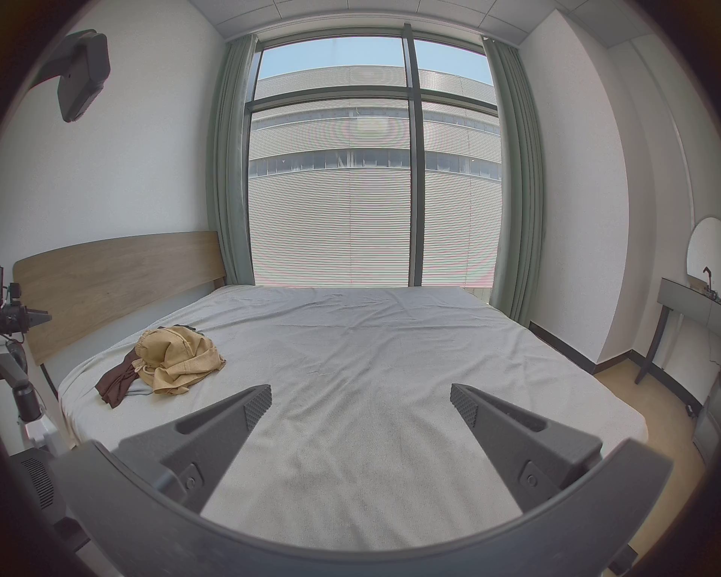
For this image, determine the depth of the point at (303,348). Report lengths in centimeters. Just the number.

65.8

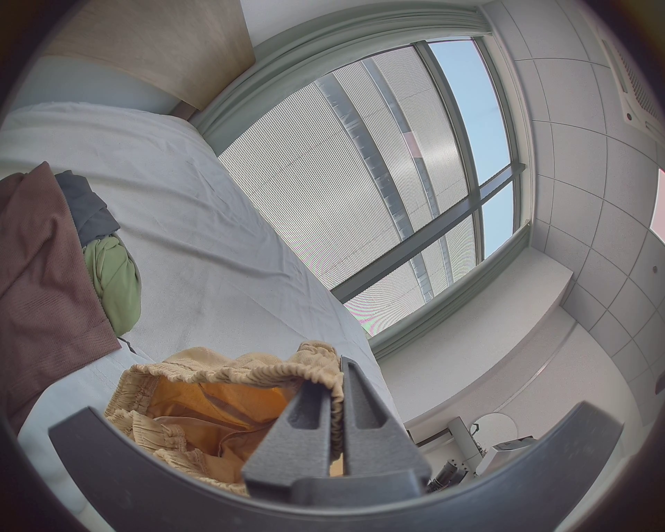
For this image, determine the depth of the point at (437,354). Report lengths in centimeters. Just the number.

171.1

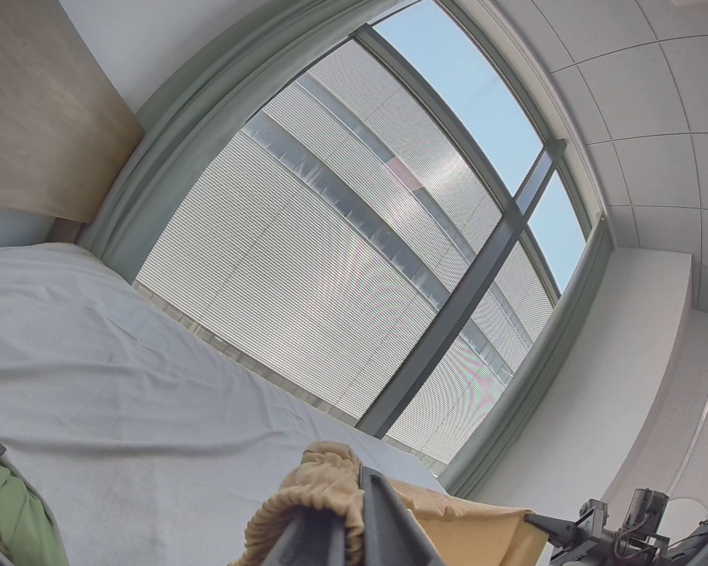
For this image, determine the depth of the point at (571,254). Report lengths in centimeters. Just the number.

203.2

